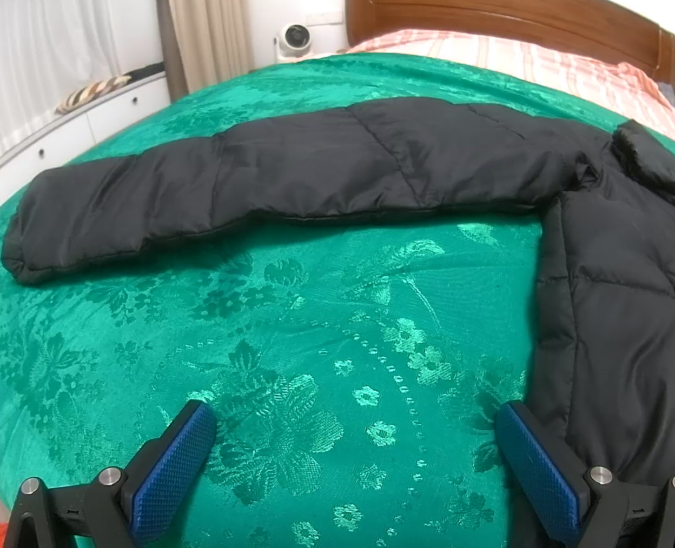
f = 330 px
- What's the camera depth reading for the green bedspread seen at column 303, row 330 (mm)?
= 131
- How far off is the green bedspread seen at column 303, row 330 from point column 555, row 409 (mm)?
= 98
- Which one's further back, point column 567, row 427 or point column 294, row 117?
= point column 294, row 117
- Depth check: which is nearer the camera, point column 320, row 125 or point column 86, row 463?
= point column 86, row 463
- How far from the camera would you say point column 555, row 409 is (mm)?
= 84
